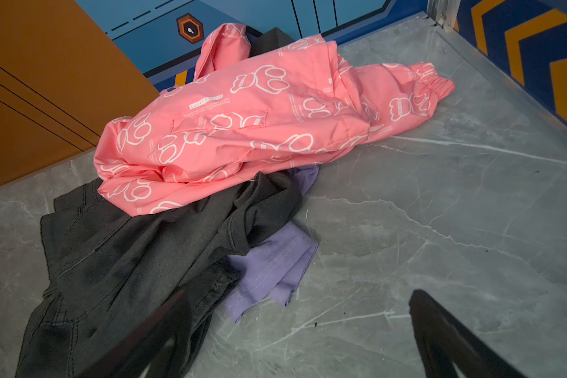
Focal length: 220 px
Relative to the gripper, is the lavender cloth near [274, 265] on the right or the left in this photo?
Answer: Left
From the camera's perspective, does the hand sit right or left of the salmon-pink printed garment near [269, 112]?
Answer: Right
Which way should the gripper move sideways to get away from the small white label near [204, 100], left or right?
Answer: Right
